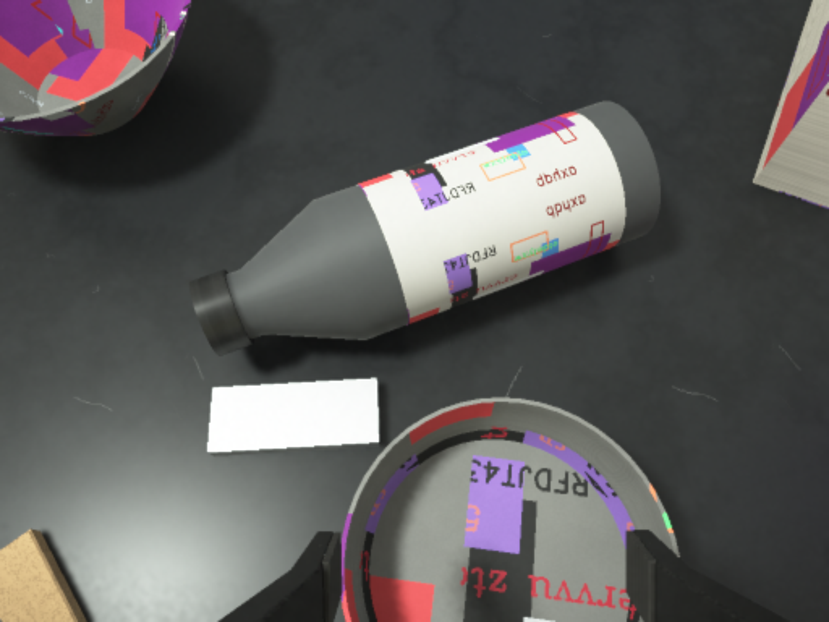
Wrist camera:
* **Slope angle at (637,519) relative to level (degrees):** 81°
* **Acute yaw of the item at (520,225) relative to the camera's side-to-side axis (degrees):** 22°
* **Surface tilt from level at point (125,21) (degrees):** 51°
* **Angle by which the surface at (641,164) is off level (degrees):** 31°
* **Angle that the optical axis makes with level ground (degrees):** 65°
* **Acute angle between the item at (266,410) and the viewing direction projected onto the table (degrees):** 90°
